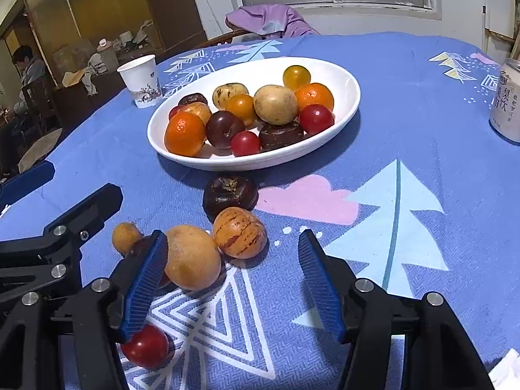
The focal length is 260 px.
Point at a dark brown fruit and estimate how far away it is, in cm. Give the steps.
Pixel: (273, 137)
Endpoints: (259, 137), (304, 134)
Span in pixels = sqrt((304 - 259)^2 + (137 - 134)^2) = 45 px
Real span ≈ 4.1 cm
Depth = focal length * real span / span in pixels = 260 * 4.1 / 45 = 23.7 cm
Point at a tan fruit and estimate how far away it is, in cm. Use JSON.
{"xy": [240, 235], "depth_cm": 15.8}
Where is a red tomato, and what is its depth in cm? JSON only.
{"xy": [315, 118], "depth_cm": 21.8}
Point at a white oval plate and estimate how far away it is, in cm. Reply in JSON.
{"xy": [254, 74], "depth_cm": 38.8}
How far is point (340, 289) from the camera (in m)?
0.070
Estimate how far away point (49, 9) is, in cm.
119.8
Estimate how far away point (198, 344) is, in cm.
13.6
